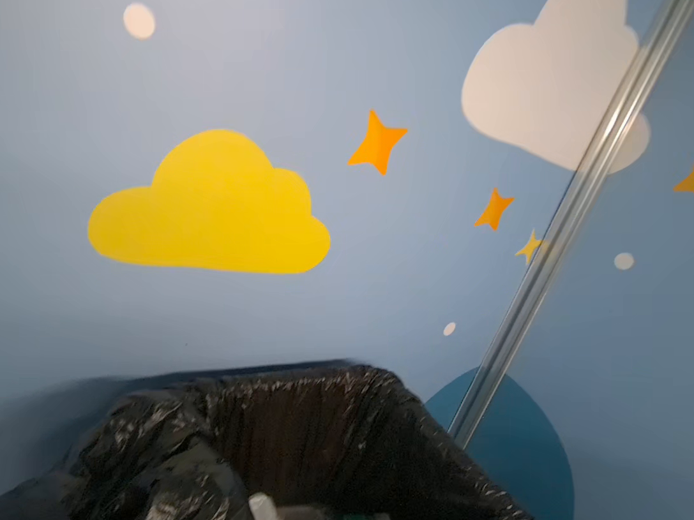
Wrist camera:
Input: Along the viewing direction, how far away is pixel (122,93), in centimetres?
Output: 32.0 centimetres
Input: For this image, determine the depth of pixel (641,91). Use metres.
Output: 0.704 metres
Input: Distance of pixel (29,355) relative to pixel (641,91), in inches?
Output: 33.9 inches
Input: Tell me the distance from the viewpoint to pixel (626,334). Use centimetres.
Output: 70.2 centimetres
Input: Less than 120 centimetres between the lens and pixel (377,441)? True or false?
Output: true
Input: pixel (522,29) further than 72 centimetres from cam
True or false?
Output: false
